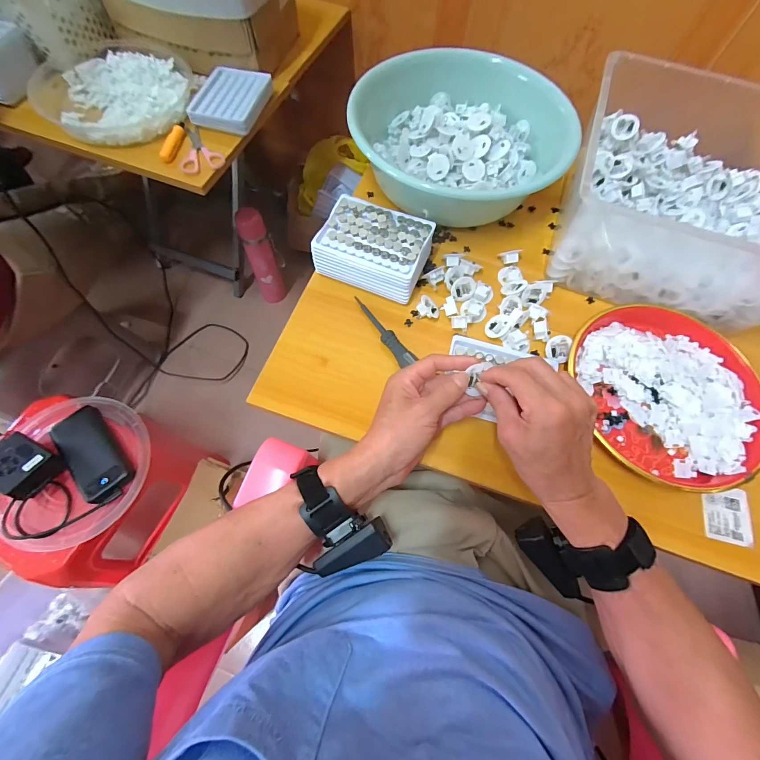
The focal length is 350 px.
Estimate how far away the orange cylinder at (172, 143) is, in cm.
54.8
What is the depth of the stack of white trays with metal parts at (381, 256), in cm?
45.6
